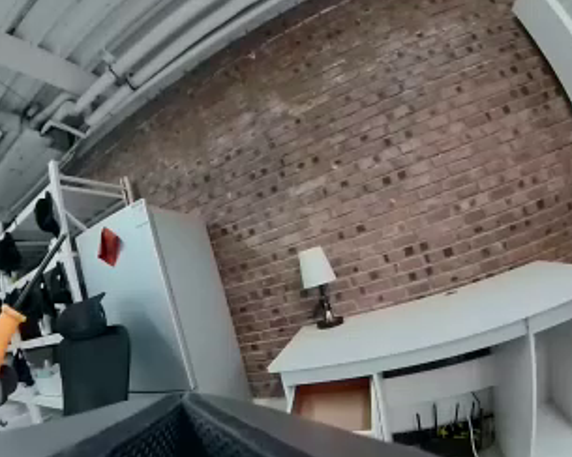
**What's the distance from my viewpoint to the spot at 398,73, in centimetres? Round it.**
152 centimetres

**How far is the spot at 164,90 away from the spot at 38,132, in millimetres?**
1090 millimetres

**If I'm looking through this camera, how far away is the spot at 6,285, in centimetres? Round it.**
138 centimetres

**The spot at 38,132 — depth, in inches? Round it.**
63 inches

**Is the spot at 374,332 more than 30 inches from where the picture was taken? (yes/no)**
Yes

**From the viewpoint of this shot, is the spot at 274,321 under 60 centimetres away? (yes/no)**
No

